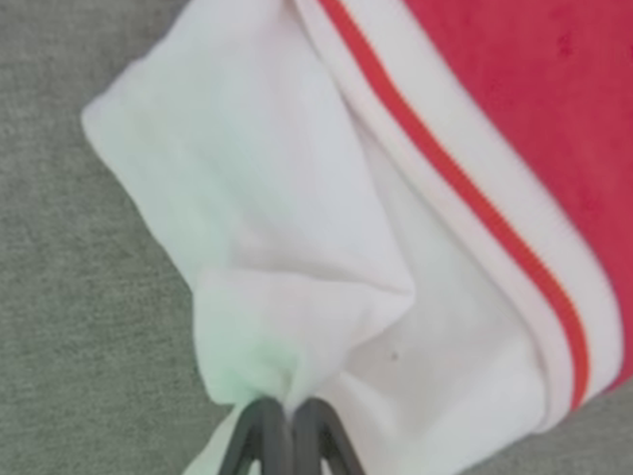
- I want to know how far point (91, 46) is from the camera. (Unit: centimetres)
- 13.5cm
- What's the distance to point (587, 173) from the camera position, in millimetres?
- 137mm
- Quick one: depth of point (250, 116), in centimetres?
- 12.5cm
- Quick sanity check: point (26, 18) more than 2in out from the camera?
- yes
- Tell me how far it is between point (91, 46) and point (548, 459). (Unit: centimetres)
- 14.0cm
